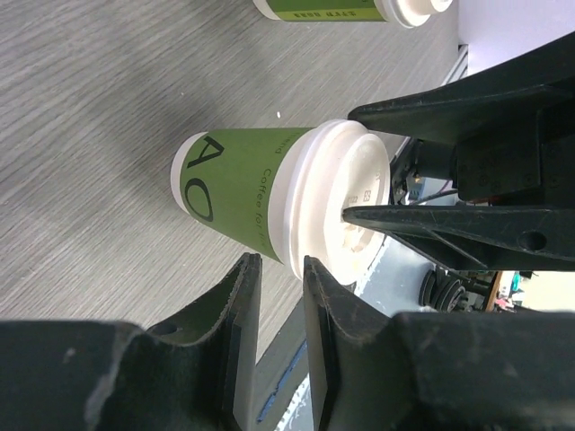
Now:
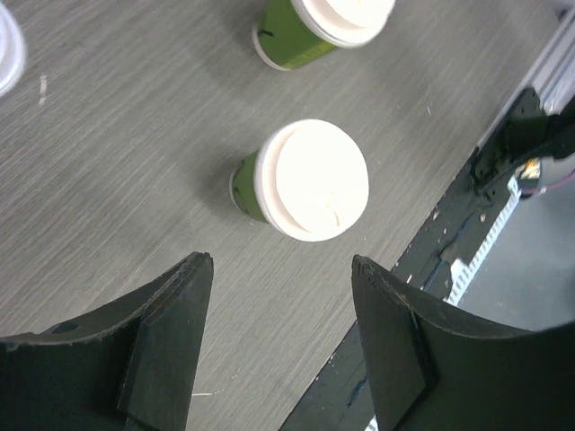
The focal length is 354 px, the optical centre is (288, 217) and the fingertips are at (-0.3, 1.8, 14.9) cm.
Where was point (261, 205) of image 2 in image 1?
[287, 237]
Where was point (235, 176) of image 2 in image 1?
[193, 163]
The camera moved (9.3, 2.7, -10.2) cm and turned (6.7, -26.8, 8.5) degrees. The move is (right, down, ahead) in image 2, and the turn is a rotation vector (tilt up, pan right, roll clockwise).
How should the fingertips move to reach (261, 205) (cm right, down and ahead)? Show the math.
In image 1: (287, 237)
Lens distortion: small
With the camera's turn undone = (287, 237) rotated by (-6.7, 26.8, -8.5) degrees = (473, 271)
Disparity in x = 473 - 261 = 212 px
Pixels from centre = 473 - 288 = 185 px
Depth = (focal length * move right - pixels from centre * move ahead) / disparity = (354 * 9.3 - 185 * (-10.2)) / 212 = (3292.2 - (-1887)) / 212 = 5179.2 / 212 = 24.4 cm
Right of the camera = (x - centre x) * depth / focal length = (261 - 288) * 24.4 / 354 = -1.9 cm
Down from the camera = (y - centre y) * depth / focal length = (205 - 217) * 24.4 / 354 = -0.8 cm
From the fingertips = (right, down, depth) - fingertips = (-1.9, -0.8, 24.4) - (-0.3, 1.8, 14.9) = (-1.6, -2.6, 9.5) cm
Between the fingers? no
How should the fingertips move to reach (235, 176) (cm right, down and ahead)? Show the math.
In image 1: (193, 163)
Lens distortion: small
With the camera's turn undone = (193, 163) rotated by (-6.7, 26.8, -8.5) degrees = (358, 208)
Disparity in x = 358 - 235 = 123 px
Pixels from centre = 358 - 288 = 70 px
Depth = (focal length * move right - pixels from centre * move ahead) / disparity = (354 * 9.3 - 70 * (-10.2)) / 123 = (3292.2 - (-714)) / 123 = 4006.2 / 123 = 32.6 cm
Right of the camera = (x - centre x) * depth / focal length = (235 - 288) * 32.6 / 354 = -4.9 cm
Down from the camera = (y - centre y) * depth / focal length = (176 - 217) * 32.6 / 354 = -3.8 cm
From the fingertips = (right, down, depth) - fingertips = (-4.9, -3.8, 32.6) - (-0.3, 1.8, 14.9) = (-4.6, -5.6, 17.7) cm
Between the fingers? no
